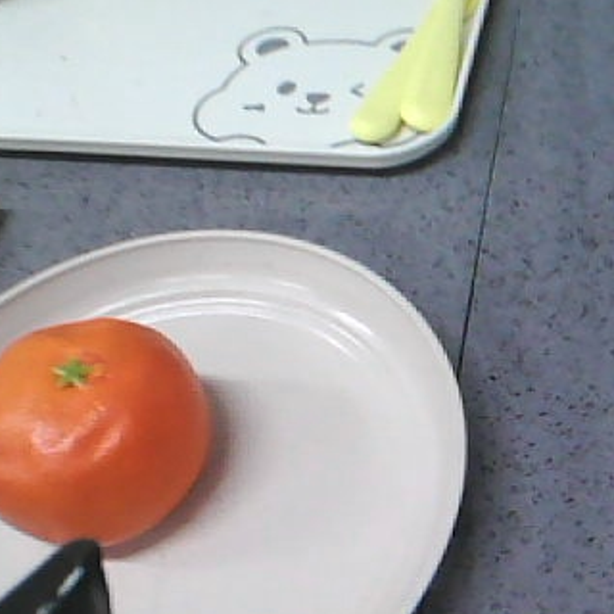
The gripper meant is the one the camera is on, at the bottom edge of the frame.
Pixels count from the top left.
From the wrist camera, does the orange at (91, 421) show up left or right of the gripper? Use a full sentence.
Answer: Relative to the gripper, the orange at (91, 421) is on the left.
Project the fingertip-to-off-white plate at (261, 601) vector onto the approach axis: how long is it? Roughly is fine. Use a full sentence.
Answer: Along the tool axis, the off-white plate at (261, 601) sits beyond the tool tip by 140 millimeters.
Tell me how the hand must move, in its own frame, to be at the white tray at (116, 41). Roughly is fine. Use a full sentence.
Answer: For the tool tip to get to the white tray at (116, 41), move it 135 millimeters left, 43 millimeters up and 419 millimeters forward.
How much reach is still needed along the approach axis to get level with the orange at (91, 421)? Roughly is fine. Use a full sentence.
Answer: Moving straight along its axis, the tool tip reaches the level of the orange at (91, 421) after 145 millimeters.
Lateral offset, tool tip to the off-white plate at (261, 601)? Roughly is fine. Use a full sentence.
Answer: Lining my fingers up with the off-white plate at (261, 601) takes a sideways move of 35 millimeters left.
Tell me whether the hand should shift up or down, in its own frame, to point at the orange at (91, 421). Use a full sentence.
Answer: In gripper coordinates, the vertical direction toward the orange at (91, 421) is down.
